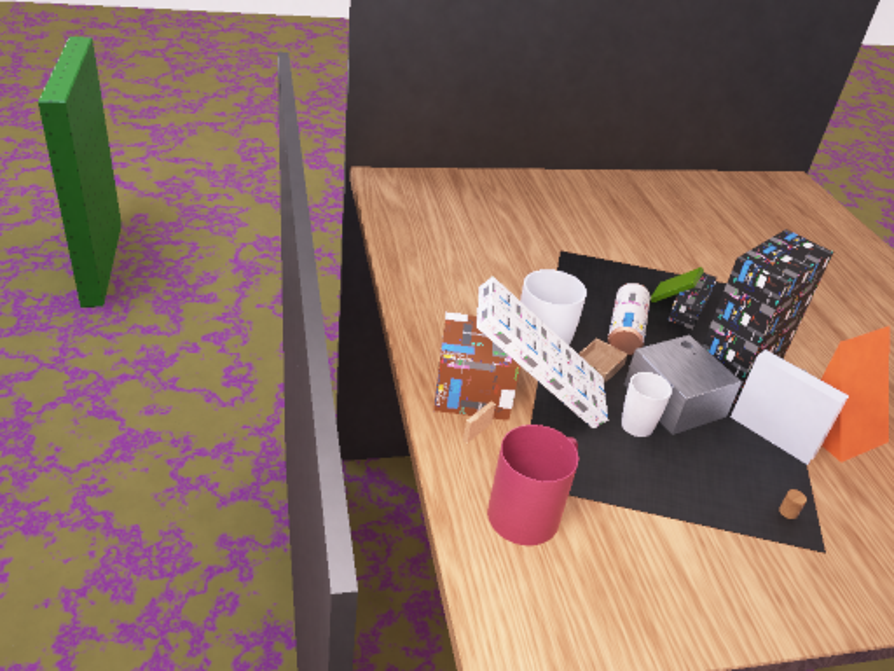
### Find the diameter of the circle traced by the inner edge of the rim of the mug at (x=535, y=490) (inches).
3.3

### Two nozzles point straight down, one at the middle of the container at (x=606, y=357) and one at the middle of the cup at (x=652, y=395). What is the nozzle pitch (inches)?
5.0

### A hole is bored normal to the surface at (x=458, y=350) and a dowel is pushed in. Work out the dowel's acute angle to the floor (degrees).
89

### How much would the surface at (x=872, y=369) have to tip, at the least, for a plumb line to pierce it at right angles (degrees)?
63

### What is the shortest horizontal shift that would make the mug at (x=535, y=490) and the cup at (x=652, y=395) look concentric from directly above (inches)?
9.6

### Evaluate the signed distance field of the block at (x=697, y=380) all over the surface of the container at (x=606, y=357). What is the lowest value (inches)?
0.9

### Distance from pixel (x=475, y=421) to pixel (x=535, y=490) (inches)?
7.3

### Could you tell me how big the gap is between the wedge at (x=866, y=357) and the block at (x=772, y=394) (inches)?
1.1

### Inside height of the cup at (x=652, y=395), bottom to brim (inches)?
2.8

